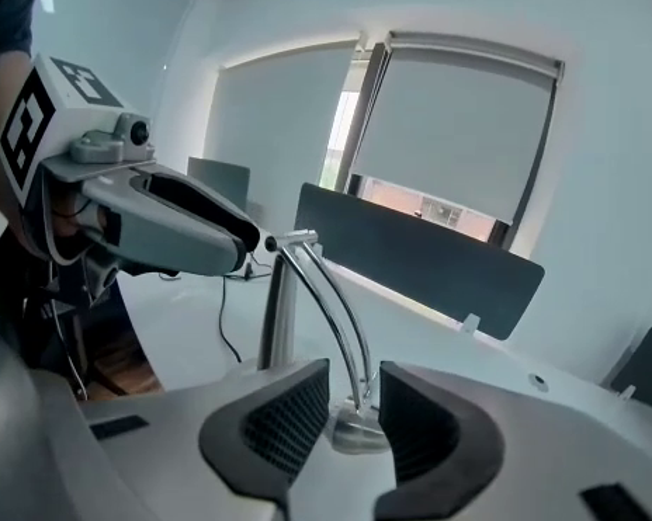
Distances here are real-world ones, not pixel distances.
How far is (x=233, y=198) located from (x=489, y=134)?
1197 millimetres

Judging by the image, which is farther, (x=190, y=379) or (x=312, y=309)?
(x=312, y=309)

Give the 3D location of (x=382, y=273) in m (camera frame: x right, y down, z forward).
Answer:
(0.177, 0.040, 0.647)

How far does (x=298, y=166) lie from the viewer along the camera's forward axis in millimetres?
1049

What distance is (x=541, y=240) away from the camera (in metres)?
0.409

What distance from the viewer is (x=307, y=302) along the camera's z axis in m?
0.529

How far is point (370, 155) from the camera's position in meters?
0.867

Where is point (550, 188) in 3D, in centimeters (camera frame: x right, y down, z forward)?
(63.6, -21.4, 39.4)

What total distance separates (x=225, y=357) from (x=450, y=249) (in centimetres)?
57.1

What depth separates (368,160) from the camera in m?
0.878

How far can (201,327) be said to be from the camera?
1.284 ft

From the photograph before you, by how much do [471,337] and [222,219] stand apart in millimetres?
642

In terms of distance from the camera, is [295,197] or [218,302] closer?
[218,302]

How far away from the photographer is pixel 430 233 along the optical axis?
1.748 ft

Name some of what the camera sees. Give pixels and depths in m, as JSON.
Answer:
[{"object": "joint", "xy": [288, 242], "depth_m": 0.165}]

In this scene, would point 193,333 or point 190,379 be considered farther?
point 193,333

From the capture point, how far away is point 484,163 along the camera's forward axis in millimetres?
618

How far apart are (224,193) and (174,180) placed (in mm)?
1117
